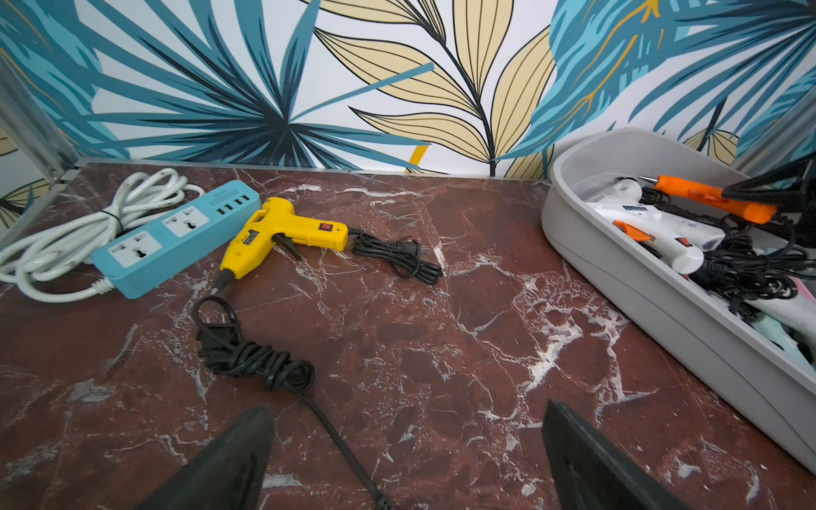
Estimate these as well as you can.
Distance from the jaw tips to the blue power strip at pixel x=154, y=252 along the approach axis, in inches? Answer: About 7.6 inches.
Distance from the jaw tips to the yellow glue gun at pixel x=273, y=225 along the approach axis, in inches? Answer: About 9.8 inches.
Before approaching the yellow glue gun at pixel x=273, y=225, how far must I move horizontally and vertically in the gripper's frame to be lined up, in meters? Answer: In the gripper's frame, pointing the fingers straight at the yellow glue gun at pixel x=273, y=225 calls for a shift of 0.155 meters to the left and 0.035 meters down.
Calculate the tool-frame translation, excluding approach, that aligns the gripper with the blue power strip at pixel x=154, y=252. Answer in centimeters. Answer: It's 25.1 centimeters to the left and 3.9 centimeters down.
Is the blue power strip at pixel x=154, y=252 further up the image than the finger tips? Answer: Yes.
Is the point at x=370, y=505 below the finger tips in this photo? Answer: Yes.
